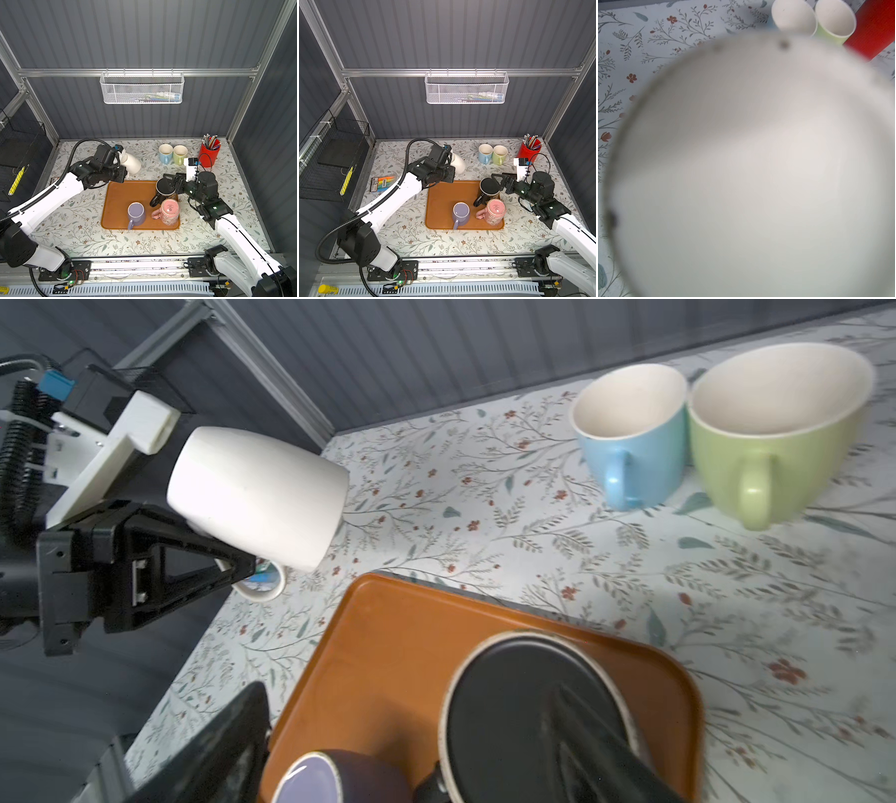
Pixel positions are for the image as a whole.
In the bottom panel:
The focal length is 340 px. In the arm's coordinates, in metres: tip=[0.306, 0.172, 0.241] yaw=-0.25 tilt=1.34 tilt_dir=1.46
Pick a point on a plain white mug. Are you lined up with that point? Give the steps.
Plain white mug: pixel (259, 495)
Where the gripper would land if lowered vertically: (530, 784)
Offset right in the picture ~ -0.096 m
Offset up in the picture ~ 0.127 m
Picture right, in the arm's axes = (cos(yaw), sin(yaw)) = (cos(-0.25), sin(-0.25)) = (0.969, -0.247)
Picture up, in the arm's axes = (-sin(yaw), cos(yaw)) = (0.247, 0.969)
Move = offset right * picture right + offset up * picture up = -0.096 * (0.969, -0.247) + 0.127 * (0.247, 0.969) = (-0.062, 0.147) m
Target = tip + move = (0.306, 0.172) + (-0.062, 0.147) = (0.244, 0.319) m
Length of the move = sqrt((-0.062)**2 + 0.147**2) = 0.160 m
Lined up (within 0.02 m)? 0.160 >= 0.02, so no
